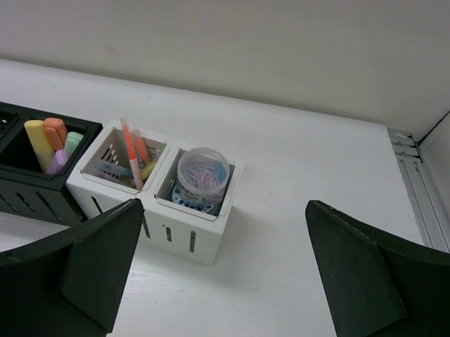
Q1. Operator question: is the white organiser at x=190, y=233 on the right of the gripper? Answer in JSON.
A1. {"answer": false}

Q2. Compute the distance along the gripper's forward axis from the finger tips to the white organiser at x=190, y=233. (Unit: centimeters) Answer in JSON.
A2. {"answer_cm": 6.8}

